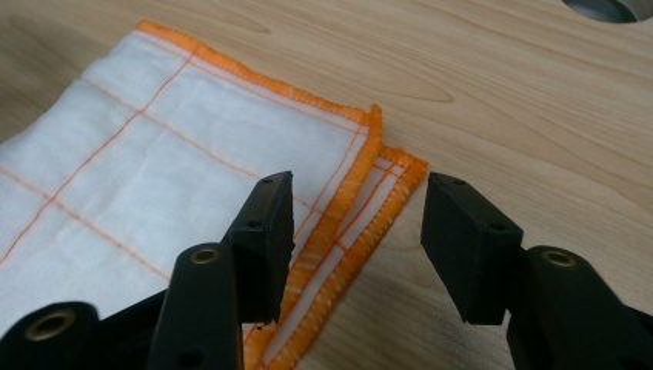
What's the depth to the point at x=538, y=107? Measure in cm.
14.3 centimeters.

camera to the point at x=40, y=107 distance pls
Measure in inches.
6.3 inches.

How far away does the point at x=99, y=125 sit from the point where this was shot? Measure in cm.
13.4 centimeters.

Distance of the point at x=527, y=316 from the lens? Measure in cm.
6.3 centimeters.

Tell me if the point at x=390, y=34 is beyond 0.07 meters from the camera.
Yes.

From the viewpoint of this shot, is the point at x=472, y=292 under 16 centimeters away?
Yes.

